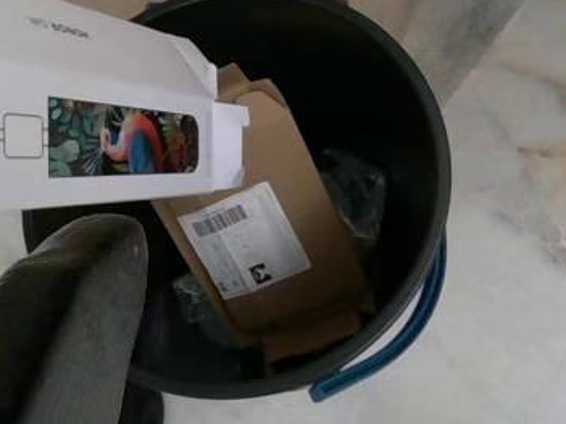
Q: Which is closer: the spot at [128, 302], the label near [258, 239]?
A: the spot at [128, 302]
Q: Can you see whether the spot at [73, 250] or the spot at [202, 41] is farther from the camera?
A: the spot at [202, 41]
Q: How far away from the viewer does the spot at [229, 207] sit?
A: around 55.7 centimeters
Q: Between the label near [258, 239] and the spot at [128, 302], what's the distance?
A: around 47.9 centimeters
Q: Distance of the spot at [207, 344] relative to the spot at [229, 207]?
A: around 13.8 centimeters
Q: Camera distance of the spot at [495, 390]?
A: around 62.5 centimeters
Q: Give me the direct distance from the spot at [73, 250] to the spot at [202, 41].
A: around 44.7 centimeters
